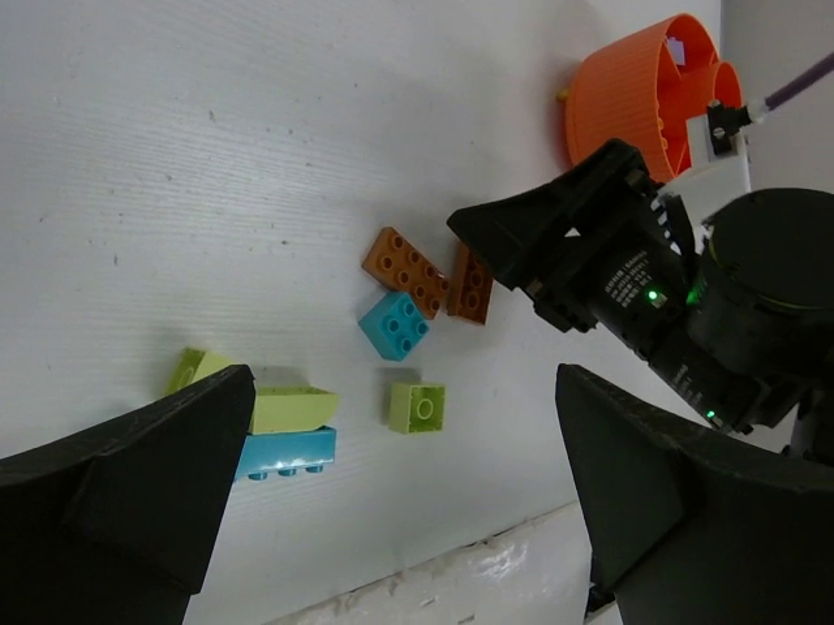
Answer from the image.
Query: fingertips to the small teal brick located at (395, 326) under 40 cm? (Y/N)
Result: Y.
